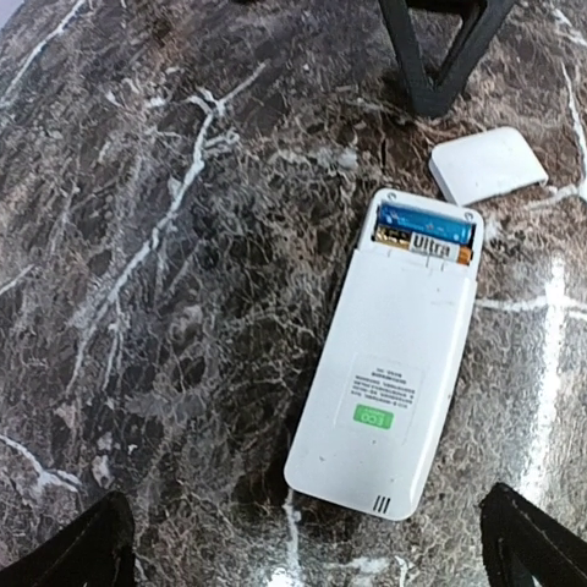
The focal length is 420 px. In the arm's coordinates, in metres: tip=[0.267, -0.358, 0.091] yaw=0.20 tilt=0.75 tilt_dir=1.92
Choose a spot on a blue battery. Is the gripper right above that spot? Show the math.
Blue battery: pixel (405, 219)
Where the gripper would land: (330, 485)
Error right in the image ≈ 0.037 m
Error up in the image ≈ 0.110 m
Image right, in the arm's axes = (cos(yaw), sin(yaw)) = (cos(0.20), sin(0.20)) = (0.980, 0.199)
Image up, in the arm's axes = (-sin(yaw), cos(yaw)) = (-0.199, 0.980)
Move = error right × image right + error up × image up = 0.037 × (0.980, 0.199) + 0.110 × (-0.199, 0.980) = (0.014, 0.115) m
New position = tip + move = (0.267, -0.358) + (0.014, 0.115) = (0.281, -0.243) m
Distance to move = √(0.014² + 0.115²) = 0.116 m
Lined up (within 0.02 m)? 0.116 ≥ 0.02, so no
